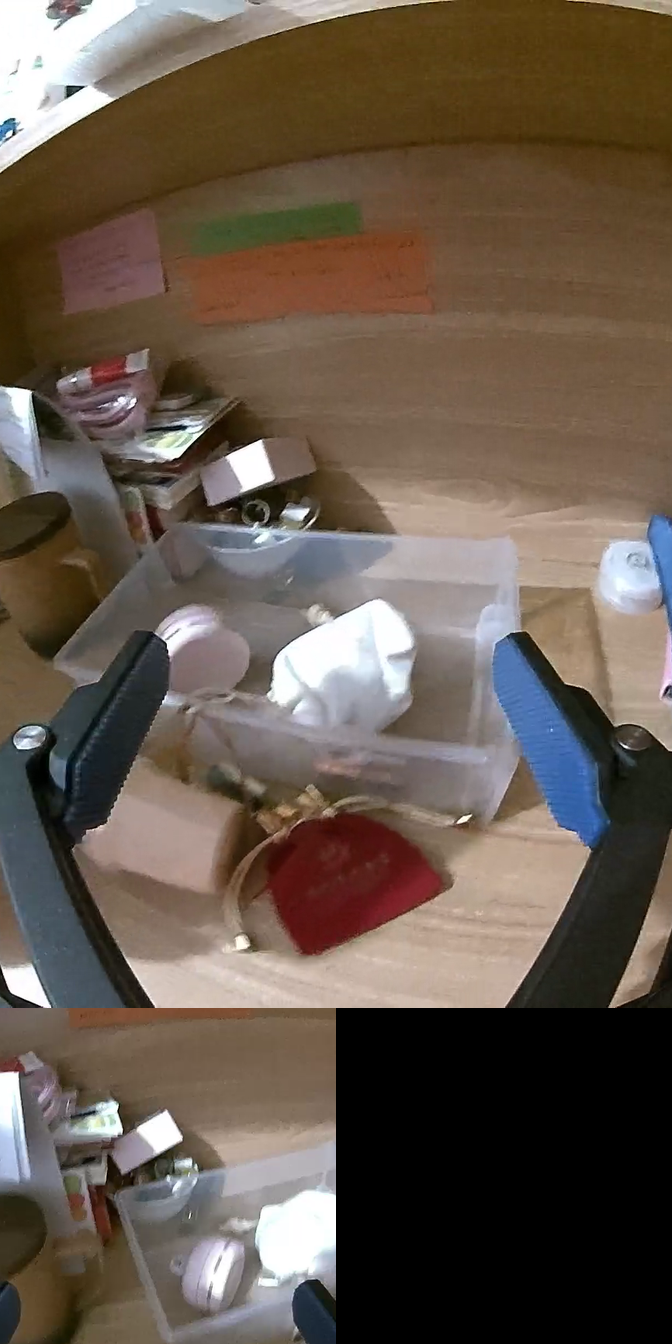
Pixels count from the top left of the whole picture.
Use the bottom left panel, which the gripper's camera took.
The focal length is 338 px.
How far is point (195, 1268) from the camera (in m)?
0.25
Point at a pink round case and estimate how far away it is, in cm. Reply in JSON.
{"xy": [212, 1276], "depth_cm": 24.3}
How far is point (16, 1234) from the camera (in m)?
0.20
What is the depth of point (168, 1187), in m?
0.32
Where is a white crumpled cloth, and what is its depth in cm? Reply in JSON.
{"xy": [303, 1232], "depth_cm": 27.9}
